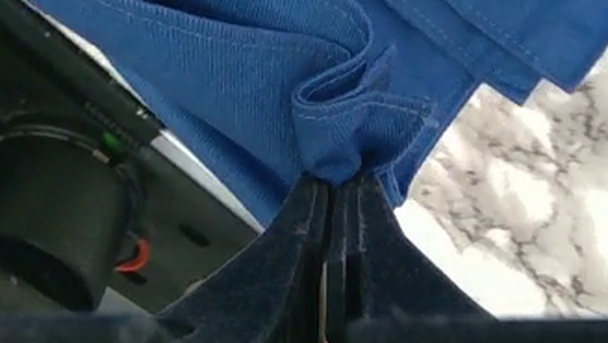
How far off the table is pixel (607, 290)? It's 0.0 cm up.
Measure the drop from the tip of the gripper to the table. The tips are 11.6 cm up.
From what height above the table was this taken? It's 22.7 cm up.
